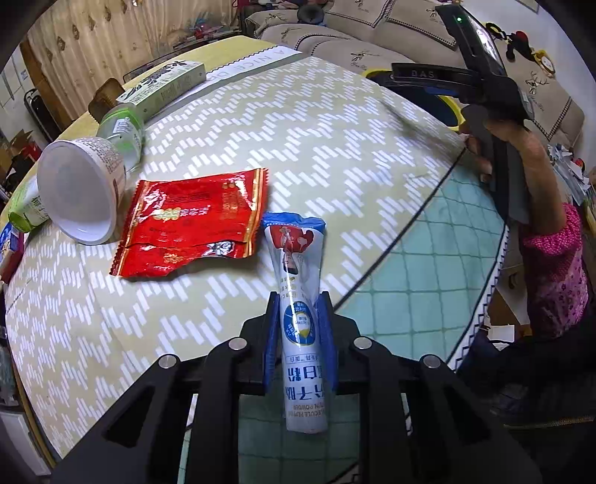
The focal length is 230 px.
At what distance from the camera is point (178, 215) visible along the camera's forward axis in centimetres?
14.6

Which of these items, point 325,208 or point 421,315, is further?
point 325,208

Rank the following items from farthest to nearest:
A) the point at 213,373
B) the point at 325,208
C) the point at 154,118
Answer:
1. the point at 154,118
2. the point at 325,208
3. the point at 213,373

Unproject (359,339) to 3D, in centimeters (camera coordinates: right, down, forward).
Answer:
(2.3, 3.5, 7.8)

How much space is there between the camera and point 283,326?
103 millimetres

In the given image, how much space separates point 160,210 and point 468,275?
239mm

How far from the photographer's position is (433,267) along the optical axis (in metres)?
0.142

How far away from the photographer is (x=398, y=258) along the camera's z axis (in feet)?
0.473

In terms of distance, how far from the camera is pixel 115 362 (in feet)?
0.344

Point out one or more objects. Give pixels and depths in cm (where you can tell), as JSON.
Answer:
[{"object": "long box", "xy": [168, 88], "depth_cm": 20.8}, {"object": "flat red wrapper", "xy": [190, 220], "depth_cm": 14.5}, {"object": "teal quilted mat", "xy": [428, 268], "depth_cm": 14.2}, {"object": "table", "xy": [298, 123], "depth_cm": 19.9}, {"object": "white paper cup", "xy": [80, 190]}, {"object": "clear green-capped bottle", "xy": [123, 130]}]

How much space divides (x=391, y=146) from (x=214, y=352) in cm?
21.5

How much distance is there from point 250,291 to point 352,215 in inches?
3.38

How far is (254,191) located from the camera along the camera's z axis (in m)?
0.149

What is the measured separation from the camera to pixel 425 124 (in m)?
0.217

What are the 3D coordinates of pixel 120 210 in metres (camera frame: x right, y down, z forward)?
(-0.152, -0.030, 0.155)

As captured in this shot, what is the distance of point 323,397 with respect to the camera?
0.292 ft

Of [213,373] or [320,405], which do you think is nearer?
[213,373]

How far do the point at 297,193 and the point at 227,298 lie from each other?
87 millimetres
